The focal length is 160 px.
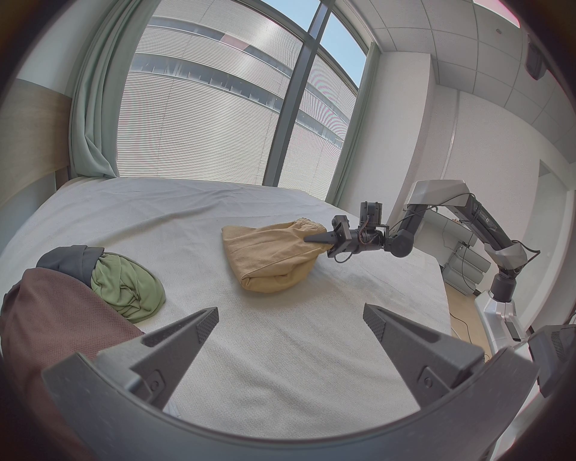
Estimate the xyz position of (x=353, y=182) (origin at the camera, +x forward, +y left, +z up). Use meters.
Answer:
(1.952, -0.887, 0.650)

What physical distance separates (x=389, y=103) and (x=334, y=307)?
2.47 metres

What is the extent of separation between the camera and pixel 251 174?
1378mm

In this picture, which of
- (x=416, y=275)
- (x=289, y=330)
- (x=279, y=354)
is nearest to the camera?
(x=279, y=354)

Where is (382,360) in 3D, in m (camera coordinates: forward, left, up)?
(0.190, -0.162, -0.220)

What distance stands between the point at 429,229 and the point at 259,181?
2.53 m

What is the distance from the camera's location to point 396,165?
1580 mm

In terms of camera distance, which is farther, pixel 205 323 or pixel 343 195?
pixel 343 195

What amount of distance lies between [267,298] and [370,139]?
224.1cm

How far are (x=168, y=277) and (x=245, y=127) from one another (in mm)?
1303

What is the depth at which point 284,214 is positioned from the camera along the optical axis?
738mm

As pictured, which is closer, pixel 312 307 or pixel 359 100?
pixel 312 307

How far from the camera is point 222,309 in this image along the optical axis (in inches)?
8.68

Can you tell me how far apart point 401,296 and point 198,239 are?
0.58 m

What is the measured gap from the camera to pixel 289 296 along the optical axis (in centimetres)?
29.1

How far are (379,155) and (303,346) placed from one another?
7.164 feet

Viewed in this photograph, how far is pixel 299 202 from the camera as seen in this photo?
108.4cm

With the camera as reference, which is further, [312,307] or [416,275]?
[416,275]

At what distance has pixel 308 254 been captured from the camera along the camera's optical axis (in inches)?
12.28

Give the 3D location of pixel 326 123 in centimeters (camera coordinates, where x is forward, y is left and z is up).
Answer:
(153.2, -44.3, 123.3)

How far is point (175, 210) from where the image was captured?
45.6 centimetres

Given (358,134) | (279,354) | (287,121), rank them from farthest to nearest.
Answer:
(358,134), (287,121), (279,354)

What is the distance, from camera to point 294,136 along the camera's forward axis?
1382 mm
